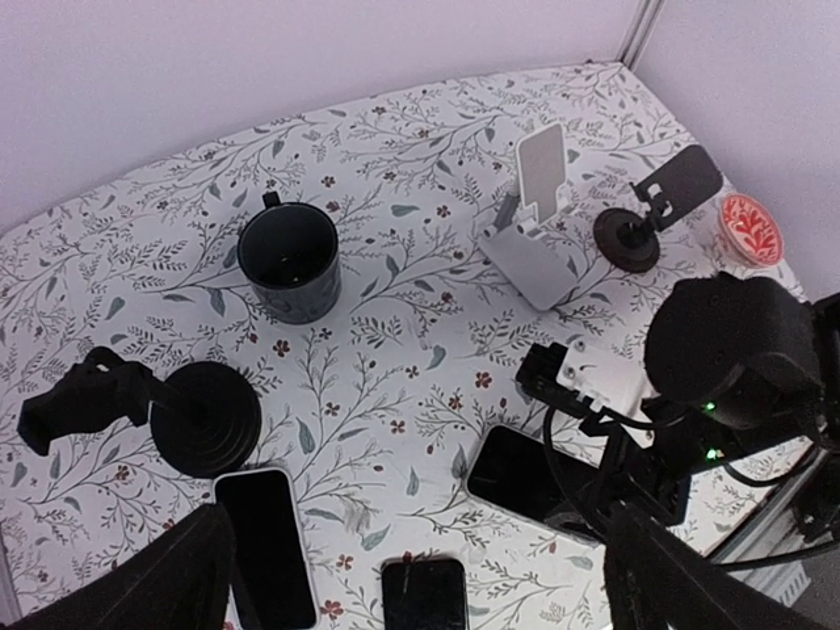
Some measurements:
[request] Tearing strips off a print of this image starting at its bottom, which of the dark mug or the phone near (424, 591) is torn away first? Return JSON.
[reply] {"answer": "the phone"}
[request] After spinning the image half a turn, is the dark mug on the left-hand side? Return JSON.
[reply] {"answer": "no"}
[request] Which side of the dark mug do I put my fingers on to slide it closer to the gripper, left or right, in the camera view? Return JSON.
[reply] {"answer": "left"}
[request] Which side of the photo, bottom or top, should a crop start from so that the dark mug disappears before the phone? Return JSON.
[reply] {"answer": "top"}
